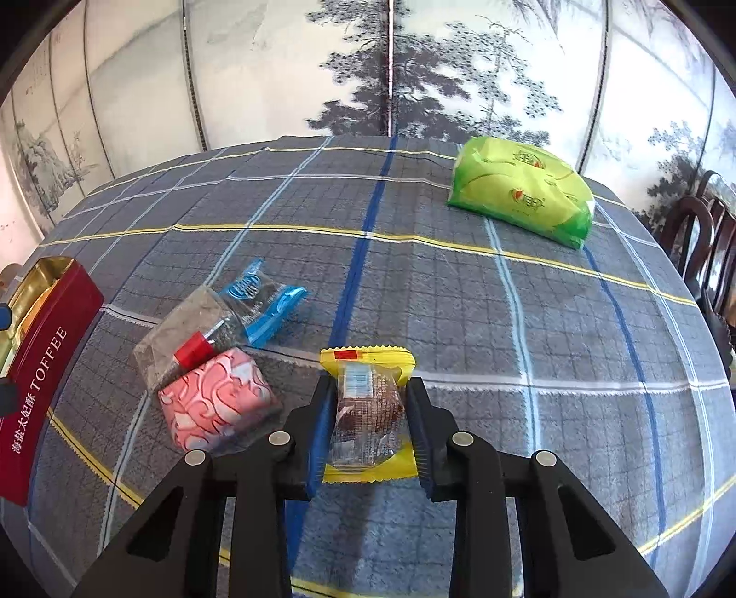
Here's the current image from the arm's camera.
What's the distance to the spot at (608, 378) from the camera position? 12.7 centimeters.
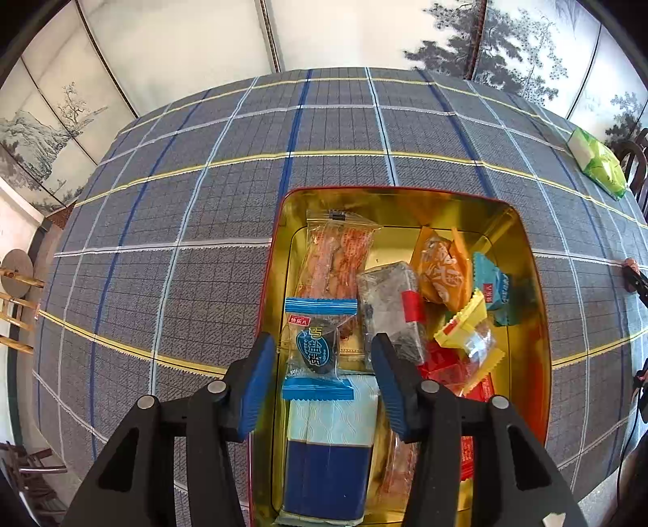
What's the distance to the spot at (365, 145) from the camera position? 24.3 centimeters.
